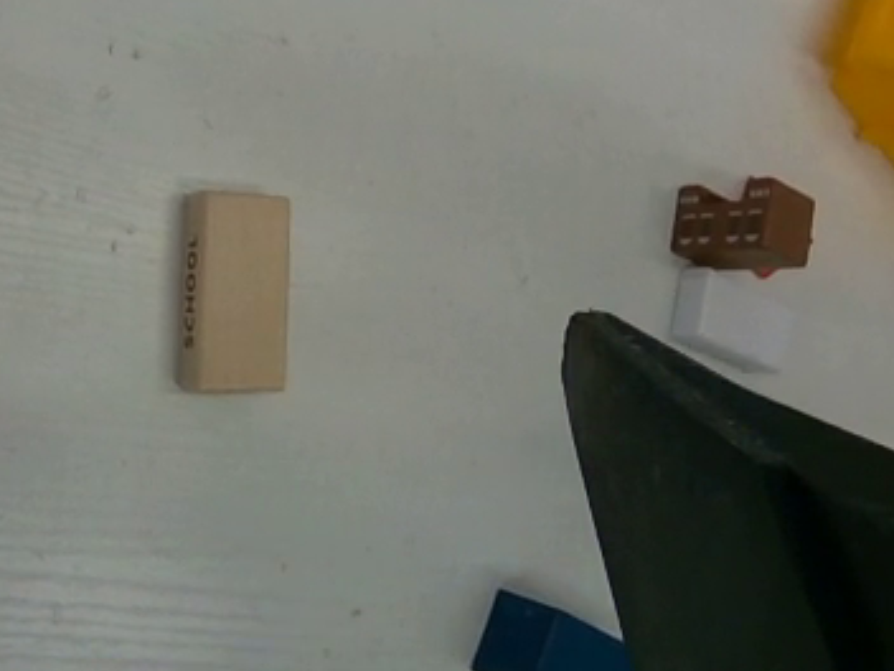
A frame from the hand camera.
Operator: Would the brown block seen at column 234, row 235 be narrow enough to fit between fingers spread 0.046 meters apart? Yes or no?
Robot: Yes.
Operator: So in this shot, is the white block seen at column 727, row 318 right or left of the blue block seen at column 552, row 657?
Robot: right
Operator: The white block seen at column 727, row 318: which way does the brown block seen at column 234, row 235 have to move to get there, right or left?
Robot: right
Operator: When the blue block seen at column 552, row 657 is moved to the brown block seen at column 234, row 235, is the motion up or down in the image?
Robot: up
